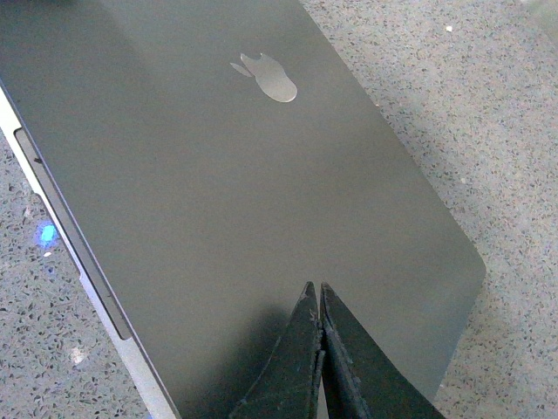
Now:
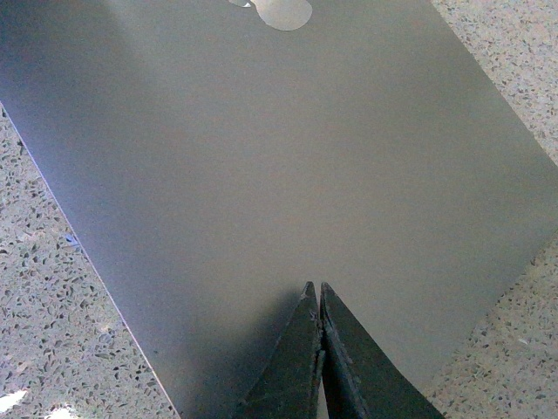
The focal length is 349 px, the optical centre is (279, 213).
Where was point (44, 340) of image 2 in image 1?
[35, 389]
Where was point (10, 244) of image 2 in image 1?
[10, 306]
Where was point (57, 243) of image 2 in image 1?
[51, 305]
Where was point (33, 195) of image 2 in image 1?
[31, 264]
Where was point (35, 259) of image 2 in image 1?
[30, 319]
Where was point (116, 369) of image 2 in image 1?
[97, 413]
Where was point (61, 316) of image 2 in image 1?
[51, 368]
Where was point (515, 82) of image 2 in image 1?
[433, 166]
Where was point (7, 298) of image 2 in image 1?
[4, 353]
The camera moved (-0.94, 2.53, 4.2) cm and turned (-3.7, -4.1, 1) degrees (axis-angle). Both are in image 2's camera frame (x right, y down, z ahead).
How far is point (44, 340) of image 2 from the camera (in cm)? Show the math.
In image 1: (35, 389)
Lens distortion: small
With the camera's turn undone = (35, 389) rotated by (3.7, 4.1, -1) degrees = (79, 358)
Shift in x = 79 - 44 = 35 px
Pixels from centre = 79 - 279 = -200 px
Depth = (focal length * move right - pixels from centre * move ahead) / shift = (349 * (-0.94) - (-200) * 4.2) / 35 = (-328.06 - (-840)) / 35 = 511.94 / 35 = 14.6 cm
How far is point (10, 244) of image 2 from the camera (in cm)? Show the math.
In image 1: (10, 306)
Lens distortion: small
With the camera's turn undone = (10, 306) rotated by (3.7, 4.1, -1) degrees = (53, 282)
Shift in x = 53 - 10 = 43 px
Pixels from centre = 53 - 279 = -226 px
Depth = (focal length * move right - pixels from centre * move ahead) / shift = (349 * (-0.94) - (-226) * 4.2) / 43 = (-328.06 - (-949.2)) / 43 = 621.14 / 43 = 14.4 cm
